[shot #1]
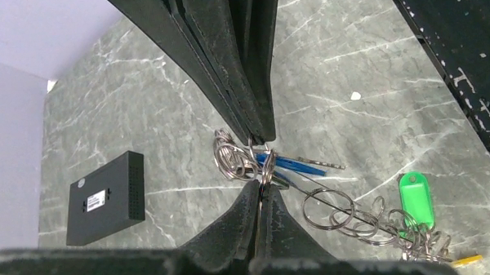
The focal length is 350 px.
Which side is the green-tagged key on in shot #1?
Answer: Right.
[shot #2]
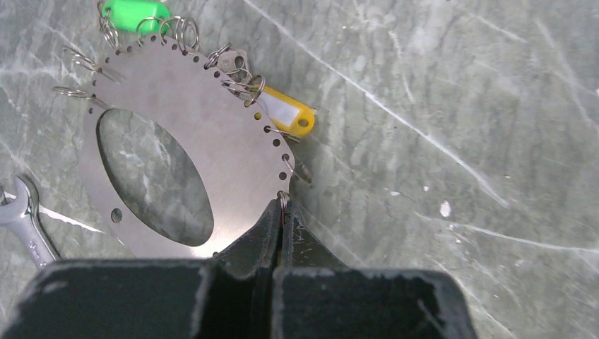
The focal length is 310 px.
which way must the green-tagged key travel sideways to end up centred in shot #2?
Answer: Right.
